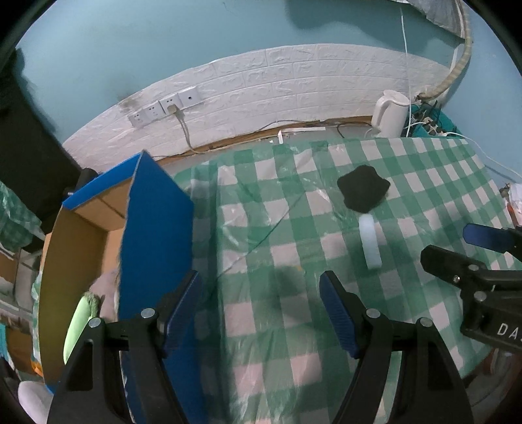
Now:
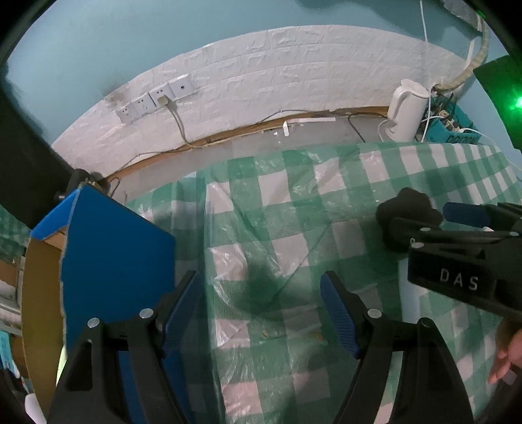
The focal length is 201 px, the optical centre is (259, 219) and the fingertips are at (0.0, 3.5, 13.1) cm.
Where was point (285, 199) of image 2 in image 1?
[273, 176]
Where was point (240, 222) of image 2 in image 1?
[242, 190]
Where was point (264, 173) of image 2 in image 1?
[259, 160]
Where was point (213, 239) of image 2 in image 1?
[223, 201]
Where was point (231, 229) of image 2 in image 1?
[236, 195]
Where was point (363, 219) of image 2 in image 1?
[329, 189]
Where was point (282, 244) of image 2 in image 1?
[271, 204]
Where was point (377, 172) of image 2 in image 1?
[341, 159]
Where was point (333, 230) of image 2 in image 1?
[308, 197]
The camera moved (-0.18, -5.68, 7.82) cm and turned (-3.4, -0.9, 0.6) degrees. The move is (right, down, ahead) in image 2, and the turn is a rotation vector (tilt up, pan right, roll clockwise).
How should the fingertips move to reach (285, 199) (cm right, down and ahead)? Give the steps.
Match in image 1: (273, 176)
Lens distortion: small
With the camera's turn undone = (273, 176) rotated by (3.4, 0.9, -0.6) degrees = (276, 163)
Disparity in y = 163 - 199 = -36 px
Pixels from centre = 163 - 219 = -56 px
Depth = (focal length * move down - pixels from centre * move ahead) / disparity = (201 * (-5.68) - (-56) * 7.82) / (-36) = (-1141.68 - (-437.92)) / (-36) = -703.76 / (-36) = 19.5 cm
Right of the camera = (x - centre x) * depth / focal length = (285 - 259) * 19.5 / 201 = 2.5 cm
Down from the camera = (y - centre y) * depth / focal length = (199 - 219) * 19.5 / 201 = -1.9 cm
From the fingertips = (right, down, depth) - fingertips = (2.5, -1.9, 19.5) - (0.0, 3.5, 13.1) = (2.5, -5.4, 6.4) cm
Would closing now pinch that exact spot? no
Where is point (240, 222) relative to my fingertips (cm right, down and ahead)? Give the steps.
Match in image 1: (242, 190)
Lens distortion: small
With the camera's turn undone = (242, 190) rotated by (3.4, 0.9, -0.6) degrees = (245, 178)
Disparity in y = 178 - 222 = -44 px
Pixels from centre = 178 - 219 = -41 px
Depth = (focal length * move down - pixels from centre * move ahead) / disparity = (201 * (-5.68) - (-41) * 7.82) / (-44) = (-1141.68 - (-320.62)) / (-44) = -821.06 / (-44) = 18.7 cm
Right of the camera = (x - centre x) * depth / focal length = (240 - 259) * 18.7 / 201 = -1.8 cm
Down from the camera = (y - centre y) * depth / focal length = (222 - 219) * 18.7 / 201 = 0.3 cm
From the fingertips = (right, down, depth) - fingertips = (-1.8, 0.3, 18.7) - (0.0, 3.5, 13.1) = (-1.8, -3.2, 5.6) cm
Would closing now pinch that exact spot? no
